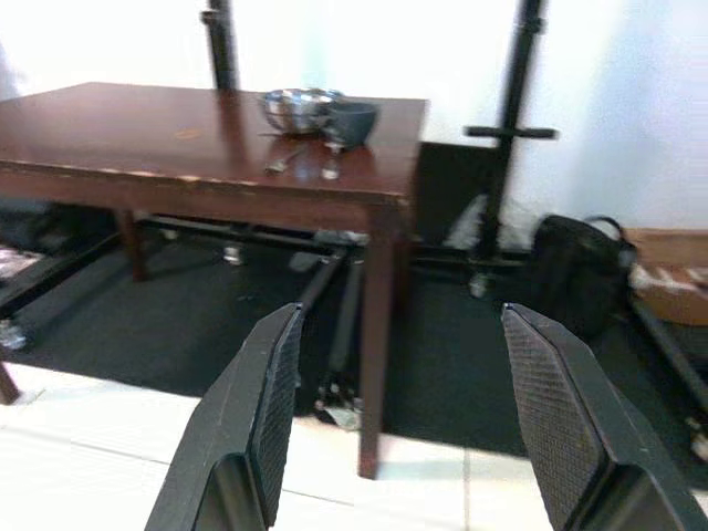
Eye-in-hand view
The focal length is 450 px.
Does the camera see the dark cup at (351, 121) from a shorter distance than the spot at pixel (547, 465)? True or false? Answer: False.
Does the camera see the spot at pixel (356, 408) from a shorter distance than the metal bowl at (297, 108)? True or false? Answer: False.
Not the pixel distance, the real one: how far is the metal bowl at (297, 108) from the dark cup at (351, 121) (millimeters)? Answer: Straight line: 109 mm.
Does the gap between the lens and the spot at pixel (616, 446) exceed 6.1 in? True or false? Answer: False.
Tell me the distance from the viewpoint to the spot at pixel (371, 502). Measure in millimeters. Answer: Somewhere near 874 mm.
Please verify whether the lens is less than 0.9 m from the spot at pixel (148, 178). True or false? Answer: True.
